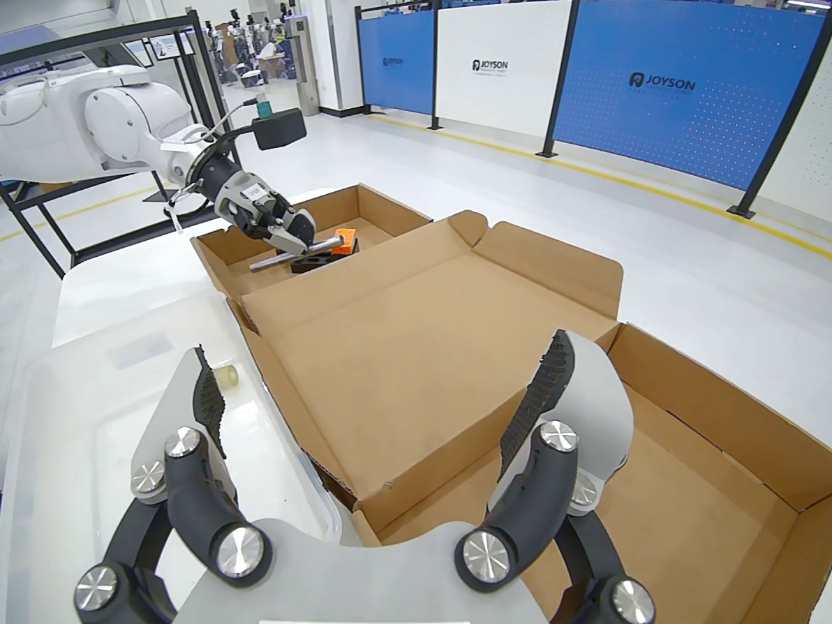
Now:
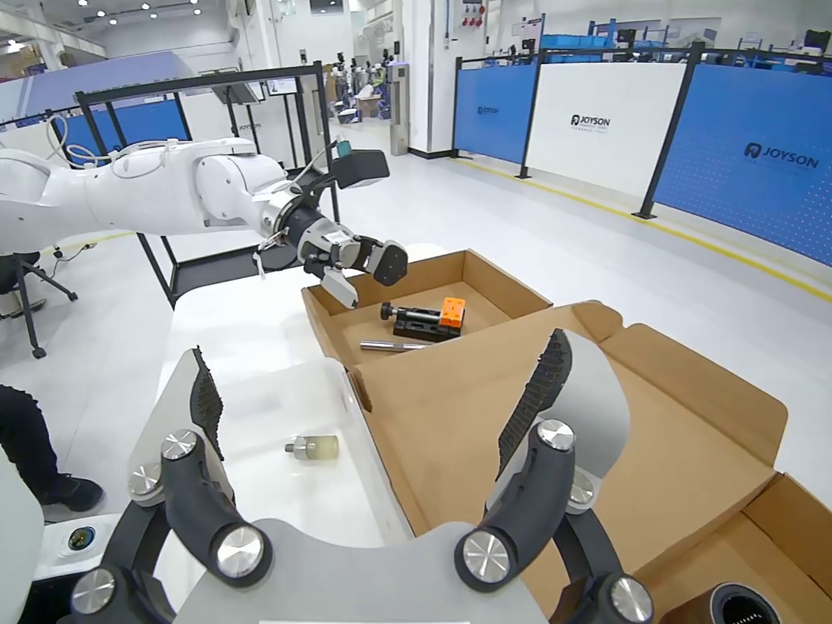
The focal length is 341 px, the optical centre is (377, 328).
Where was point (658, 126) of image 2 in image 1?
[554, 66]
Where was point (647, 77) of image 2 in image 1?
[537, 15]
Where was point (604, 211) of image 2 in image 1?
[514, 155]
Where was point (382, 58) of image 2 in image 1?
[280, 13]
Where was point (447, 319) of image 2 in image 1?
[338, 248]
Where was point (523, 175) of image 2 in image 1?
[435, 126]
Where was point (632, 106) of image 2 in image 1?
[529, 47]
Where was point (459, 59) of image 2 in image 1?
[358, 9]
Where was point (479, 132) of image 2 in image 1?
[387, 85]
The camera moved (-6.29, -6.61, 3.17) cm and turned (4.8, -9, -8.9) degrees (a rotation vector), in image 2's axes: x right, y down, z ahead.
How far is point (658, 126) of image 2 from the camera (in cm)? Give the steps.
Match in image 1: (554, 66)
Lens distortion: too large to triangulate
Depth by eye ~ 235.1 cm
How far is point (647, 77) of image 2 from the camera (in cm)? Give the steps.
Match in image 1: (537, 15)
Lens distortion: too large to triangulate
Depth by eye ~ 231.0 cm
